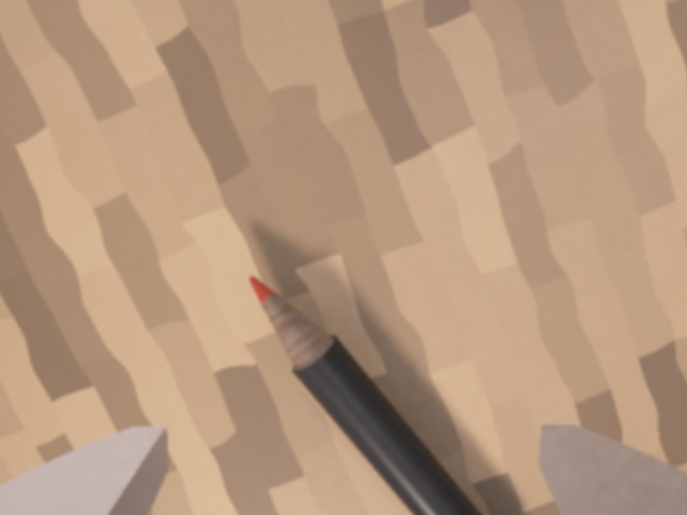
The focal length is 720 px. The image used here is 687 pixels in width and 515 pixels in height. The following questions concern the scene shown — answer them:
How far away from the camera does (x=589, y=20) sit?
0.199 meters

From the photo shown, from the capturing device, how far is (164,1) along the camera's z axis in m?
0.198

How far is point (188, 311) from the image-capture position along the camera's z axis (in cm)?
21.8

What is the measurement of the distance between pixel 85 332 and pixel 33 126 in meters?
0.062

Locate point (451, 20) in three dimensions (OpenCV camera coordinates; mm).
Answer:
(30, -66, 199)

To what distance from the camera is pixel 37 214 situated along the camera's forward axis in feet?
0.692

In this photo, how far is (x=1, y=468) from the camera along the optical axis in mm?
229

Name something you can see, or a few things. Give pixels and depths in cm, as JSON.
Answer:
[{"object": "marker", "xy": [380, 432], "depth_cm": 20.9}]

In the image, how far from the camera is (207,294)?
21.7 centimetres

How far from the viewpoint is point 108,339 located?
220 millimetres

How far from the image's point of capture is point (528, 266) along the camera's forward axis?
215mm

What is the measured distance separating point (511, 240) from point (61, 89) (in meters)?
0.136

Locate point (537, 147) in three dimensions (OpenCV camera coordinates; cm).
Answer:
(5.6, -3.2, 20.7)
